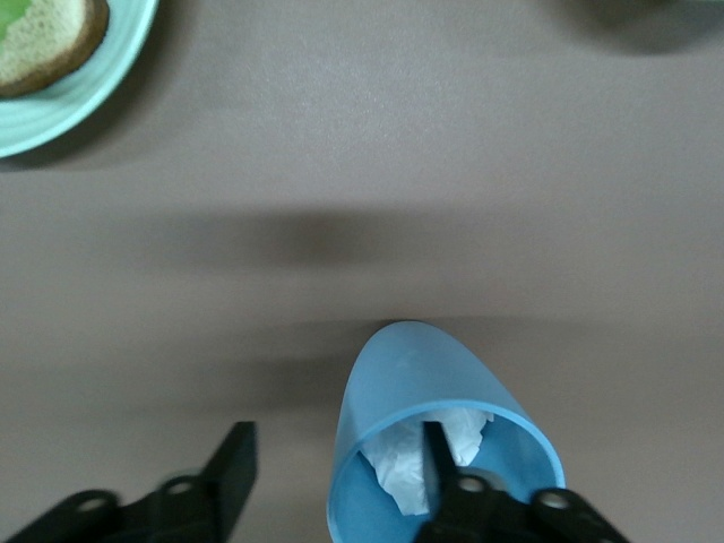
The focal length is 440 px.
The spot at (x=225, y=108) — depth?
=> Approximately 8.1 in.
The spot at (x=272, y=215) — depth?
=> Approximately 8.6 in.
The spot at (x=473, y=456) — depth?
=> Approximately 7.9 in.
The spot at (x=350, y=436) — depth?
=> Approximately 5.6 in.
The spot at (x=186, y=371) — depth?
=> Approximately 9.4 in.
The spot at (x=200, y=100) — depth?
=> Approximately 8.0 in.
